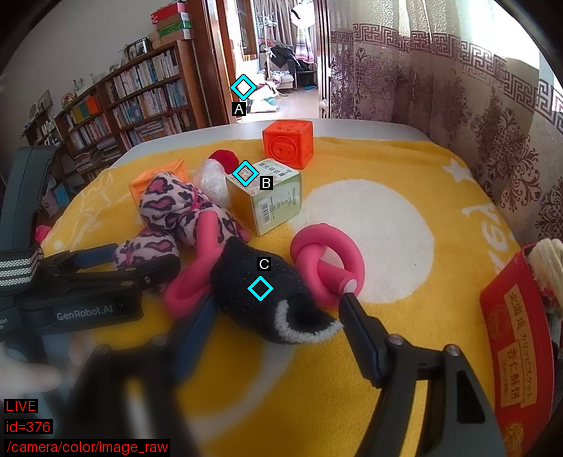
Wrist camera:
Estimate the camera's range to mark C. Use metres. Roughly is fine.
0.10

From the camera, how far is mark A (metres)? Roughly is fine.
2.42

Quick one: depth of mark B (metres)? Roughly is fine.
0.18

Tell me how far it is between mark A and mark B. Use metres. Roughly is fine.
3.08

